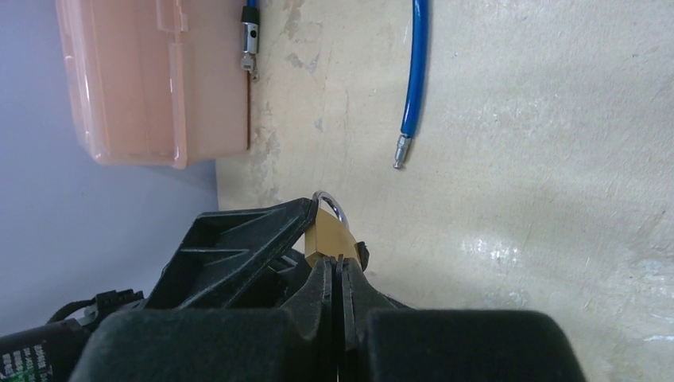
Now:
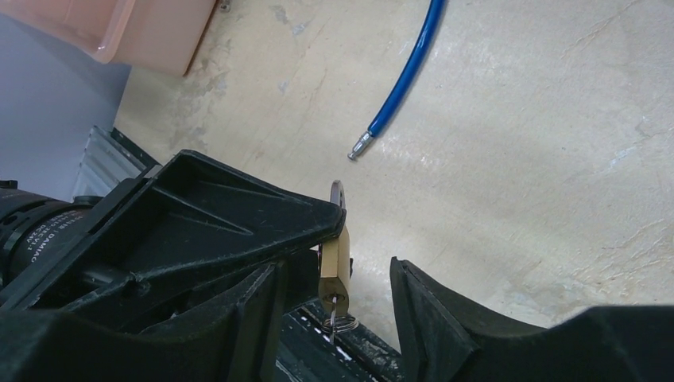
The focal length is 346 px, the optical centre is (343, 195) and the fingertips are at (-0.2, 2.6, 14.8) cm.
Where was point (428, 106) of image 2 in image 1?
[451, 81]
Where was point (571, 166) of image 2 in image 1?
[657, 73]
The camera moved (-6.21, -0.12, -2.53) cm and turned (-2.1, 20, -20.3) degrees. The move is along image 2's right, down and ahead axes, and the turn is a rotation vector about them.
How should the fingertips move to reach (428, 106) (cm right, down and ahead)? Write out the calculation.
Same point in image 1: (451, 81)
Lens distortion: small
With the camera's turn undone = (451, 81) rotated by (2.1, -20, 20.3) degrees = (363, 96)
Disparity in x = 363 − 428 = -65 px
Pixels from centre = 363 − 343 = 20 px
Depth = (focal length × move right − pixels from centre × move ahead) / disparity = (346 × (-6.21) − 20 × (-2.53)) / (-65) = (-2148.66 − (-50.6)) / (-65) = -2098.06 / (-65) = 32.3 cm
Right of the camera = (x − centre x) × depth / focal length = (428 − 343) × 32.3 / 346 = 7.9 cm
Down from the camera = (y − centre y) × depth / focal length = (106 − 195) × 32.3 / 346 = -8.3 cm
Offset = (right, down, depth) − fingertips = (7.9, -8.3, 32.3) − (-0.2, 2.6, 14.8) = (8.1, -10.9, 17.5) cm
Between the fingers? no
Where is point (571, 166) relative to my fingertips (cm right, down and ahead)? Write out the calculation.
Same point in image 1: (657, 73)
Lens distortion: small
With the camera's turn undone = (657, 73) rotated by (2.1, -20, 20.3) degrees = (506, 161)
Disparity in x = 506 − 571 = -65 px
Pixels from centre = 506 − 343 = 163 px
Depth = (focal length × move right − pixels from centre × move ahead) / disparity = (346 × (-6.21) − 163 × (-2.53)) / (-65) = (-2148.66 − (-412.39)) / (-65) = -1736.27 / (-65) = 26.7 cm
Right of the camera ≈ 17.8 cm
Down from the camera ≈ -2.3 cm
Offset = (right, down, depth) − fingertips = (17.8, -2.3, 26.7) − (-0.2, 2.6, 14.8) = (18.0, -4.9, 11.9) cm
Between the fingers? no
